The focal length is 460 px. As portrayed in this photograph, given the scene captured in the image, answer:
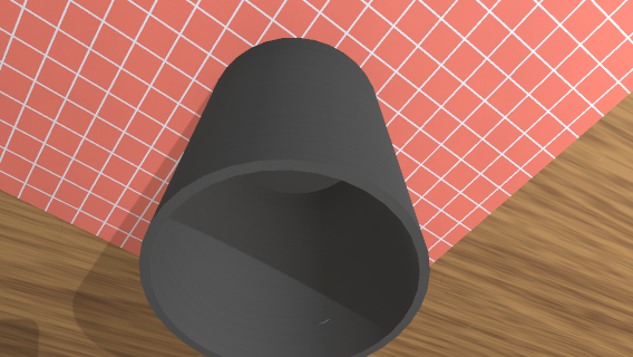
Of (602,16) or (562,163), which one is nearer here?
(602,16)

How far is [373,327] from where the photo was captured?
157 millimetres

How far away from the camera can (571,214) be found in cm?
26.7

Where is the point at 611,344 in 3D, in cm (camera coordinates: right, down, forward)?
(21.2, 11.9, 32.9)

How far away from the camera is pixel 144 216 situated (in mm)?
261

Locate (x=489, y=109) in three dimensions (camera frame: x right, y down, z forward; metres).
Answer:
(0.086, -0.034, 0.230)

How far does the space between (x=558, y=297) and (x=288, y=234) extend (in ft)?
0.656

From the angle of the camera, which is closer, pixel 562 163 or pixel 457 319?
pixel 562 163

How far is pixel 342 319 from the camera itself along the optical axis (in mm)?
169

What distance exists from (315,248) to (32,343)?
241 mm

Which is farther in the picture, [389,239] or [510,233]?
[510,233]

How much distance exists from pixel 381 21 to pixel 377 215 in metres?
0.087

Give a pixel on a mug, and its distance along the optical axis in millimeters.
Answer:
[288, 231], 221 millimeters

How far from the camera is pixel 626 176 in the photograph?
0.254m

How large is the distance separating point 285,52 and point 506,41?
103mm

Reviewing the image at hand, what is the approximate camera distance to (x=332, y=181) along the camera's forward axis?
9.67 inches

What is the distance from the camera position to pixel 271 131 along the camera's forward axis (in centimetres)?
12.8

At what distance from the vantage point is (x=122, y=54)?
0.212m
